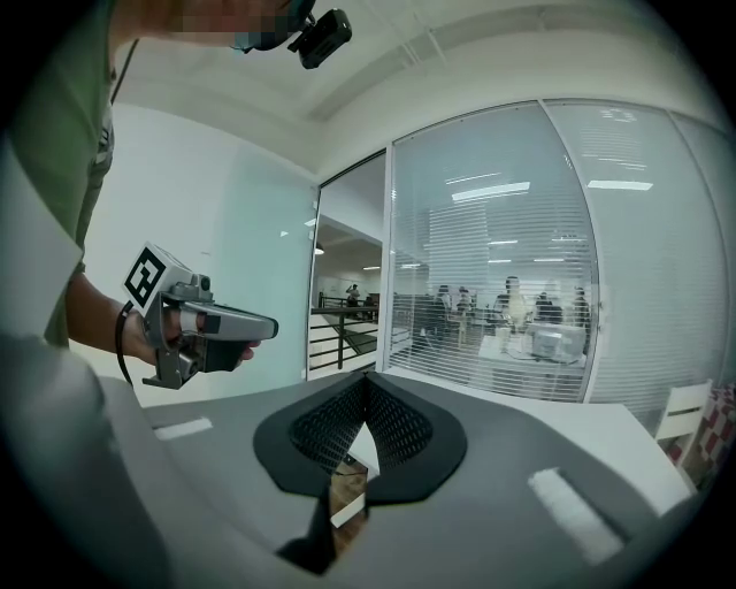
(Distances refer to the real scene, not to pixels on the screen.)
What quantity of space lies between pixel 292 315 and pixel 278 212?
2.955 feet

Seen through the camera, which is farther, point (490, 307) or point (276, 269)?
point (276, 269)

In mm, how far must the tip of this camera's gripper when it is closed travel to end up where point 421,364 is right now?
883

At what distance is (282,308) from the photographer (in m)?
1.366

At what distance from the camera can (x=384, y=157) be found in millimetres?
1149

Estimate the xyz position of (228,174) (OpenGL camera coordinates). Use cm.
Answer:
(-106.2, 85.0, -92.7)

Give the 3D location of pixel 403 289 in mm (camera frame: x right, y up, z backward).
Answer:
(178, -2, -977)

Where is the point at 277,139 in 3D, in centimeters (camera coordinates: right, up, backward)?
(-85.3, 135.5, -117.3)

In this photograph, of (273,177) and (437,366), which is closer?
(437,366)

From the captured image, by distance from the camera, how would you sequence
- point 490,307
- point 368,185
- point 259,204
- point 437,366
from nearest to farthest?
1. point 490,307
2. point 437,366
3. point 259,204
4. point 368,185

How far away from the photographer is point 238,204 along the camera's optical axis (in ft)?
3.386

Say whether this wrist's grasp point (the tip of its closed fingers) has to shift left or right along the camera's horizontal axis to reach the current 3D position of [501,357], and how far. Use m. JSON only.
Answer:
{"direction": "right", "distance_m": 0.570}

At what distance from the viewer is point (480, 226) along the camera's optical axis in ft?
2.359

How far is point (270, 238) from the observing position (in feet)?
4.153

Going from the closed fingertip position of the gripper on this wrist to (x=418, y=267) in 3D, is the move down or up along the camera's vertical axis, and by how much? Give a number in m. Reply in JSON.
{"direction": "up", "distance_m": 0.170}

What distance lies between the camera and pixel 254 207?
113.2 centimetres

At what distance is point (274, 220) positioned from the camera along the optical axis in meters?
1.275

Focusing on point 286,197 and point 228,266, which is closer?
point 228,266

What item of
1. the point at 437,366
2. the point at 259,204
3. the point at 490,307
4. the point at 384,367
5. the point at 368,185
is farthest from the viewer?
the point at 368,185

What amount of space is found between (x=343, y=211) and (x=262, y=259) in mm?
1086

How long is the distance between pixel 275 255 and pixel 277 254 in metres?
0.023

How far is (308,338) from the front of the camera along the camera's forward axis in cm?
155.7

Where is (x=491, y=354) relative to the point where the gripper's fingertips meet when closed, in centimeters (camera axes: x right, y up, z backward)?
(53.5, -23.8, -54.6)

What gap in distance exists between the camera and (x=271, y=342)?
4.219ft

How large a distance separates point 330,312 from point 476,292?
162.3 cm

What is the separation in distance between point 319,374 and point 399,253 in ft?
5.594

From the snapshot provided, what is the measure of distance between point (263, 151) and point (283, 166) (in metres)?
0.218
